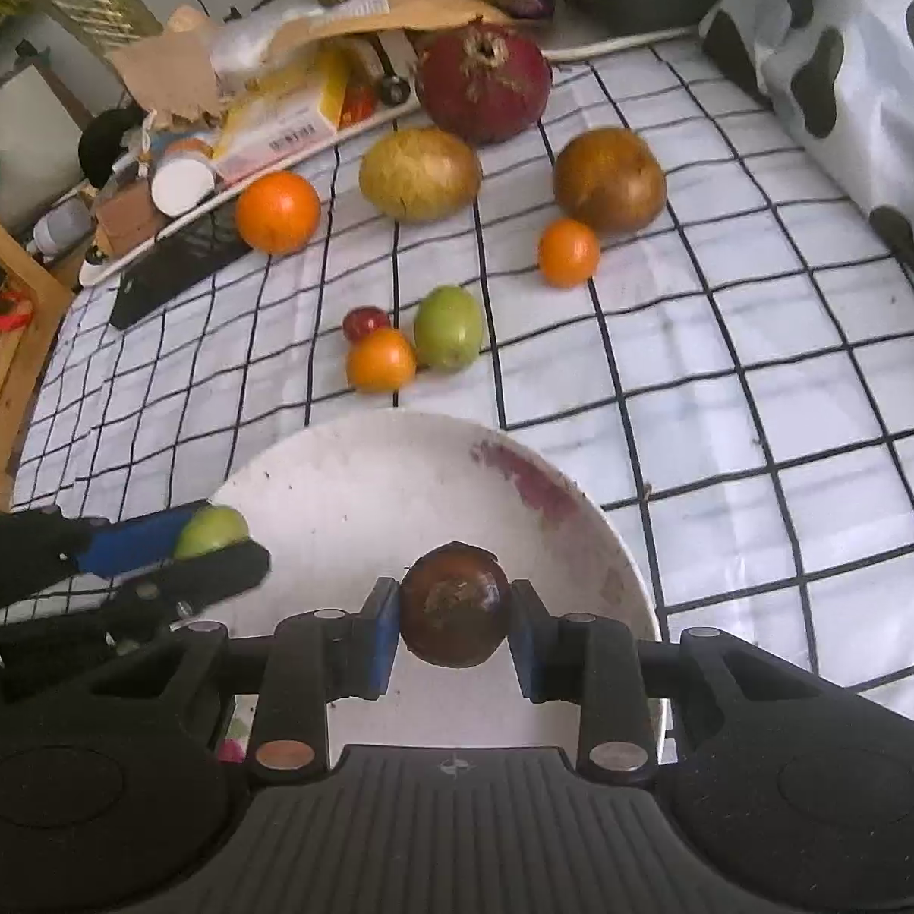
Operator: To grasp the small green fruit at (450, 316), what opening width is needed?
Robot: Just about 2.8 cm.
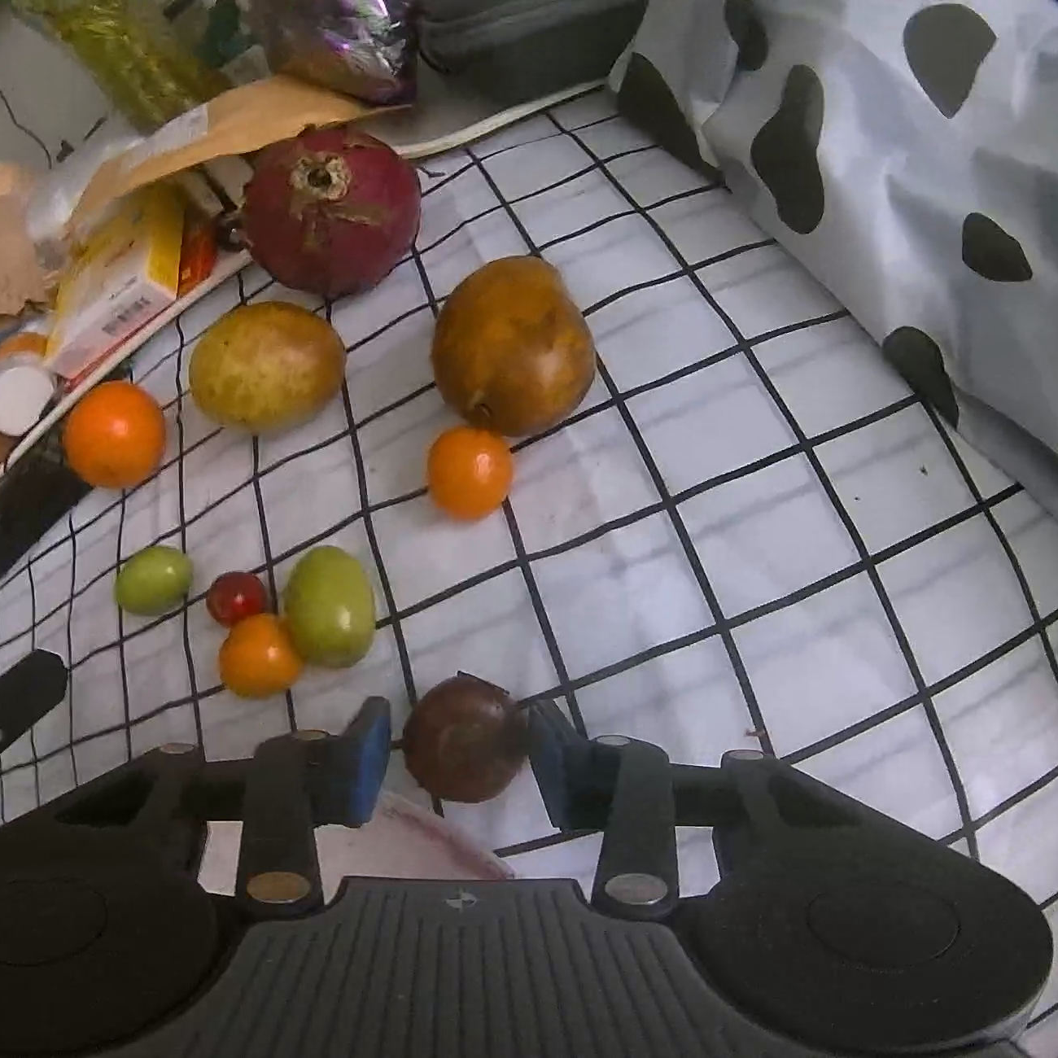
Operator: To grasp the dark brown round fruit at (465, 736), what opening width is needed?
Robot: Just about 3.1 cm.
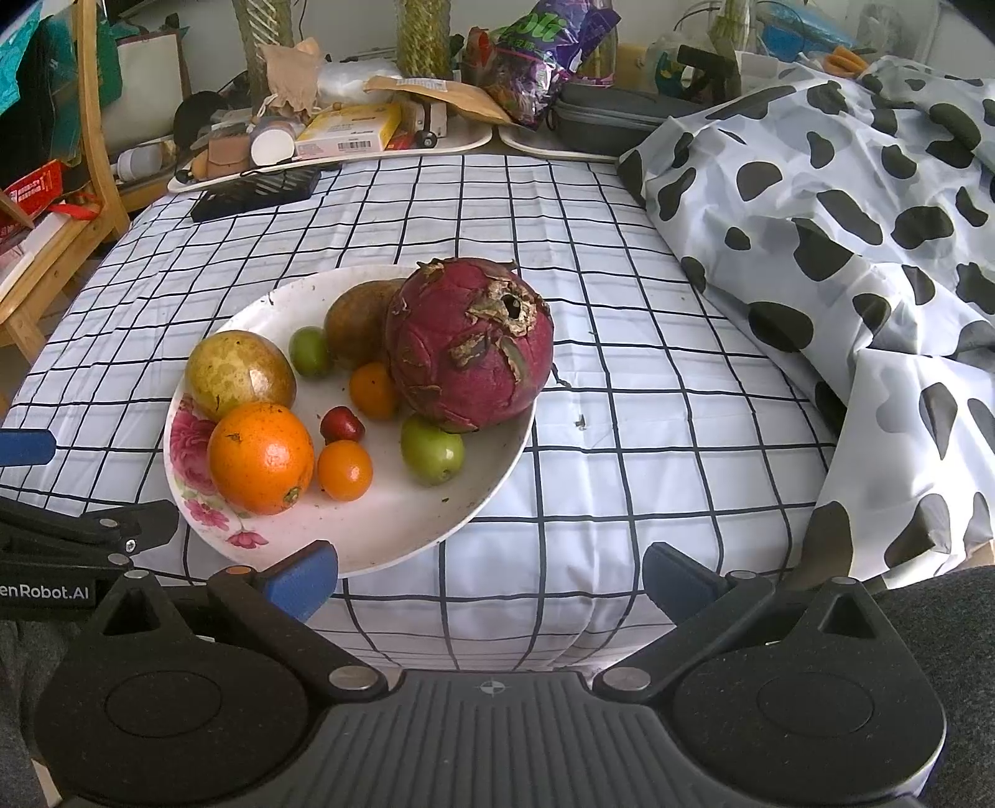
Operator: To grasp the dragon fruit at (467, 335), what opening width is needed?
Robot: Just about 6.8 cm.
